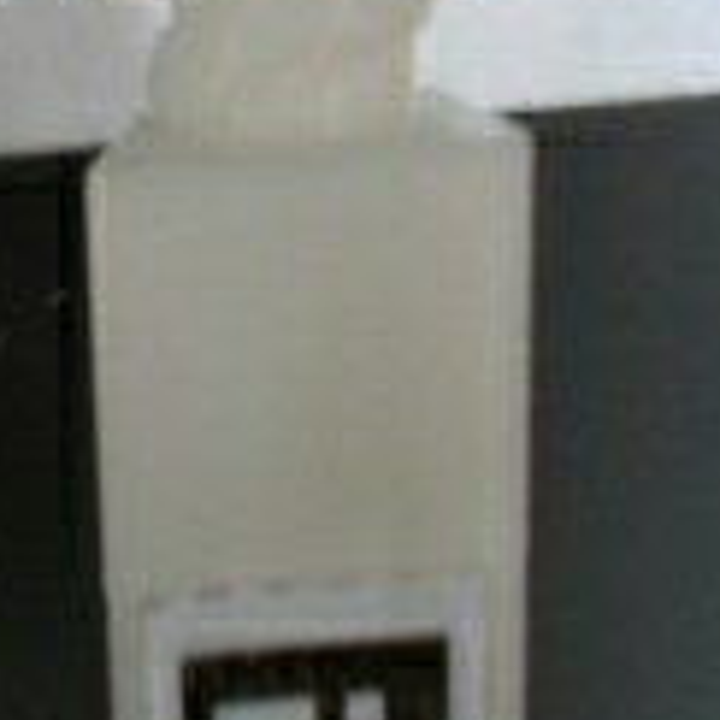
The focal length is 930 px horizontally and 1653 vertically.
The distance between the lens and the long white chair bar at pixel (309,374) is 6.7 centimeters.
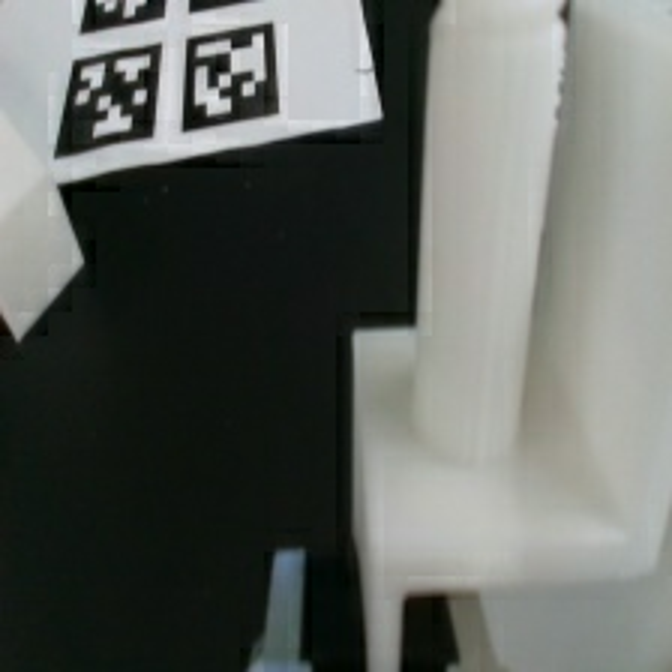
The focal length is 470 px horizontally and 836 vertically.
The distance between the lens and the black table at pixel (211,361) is 18.1 centimeters.
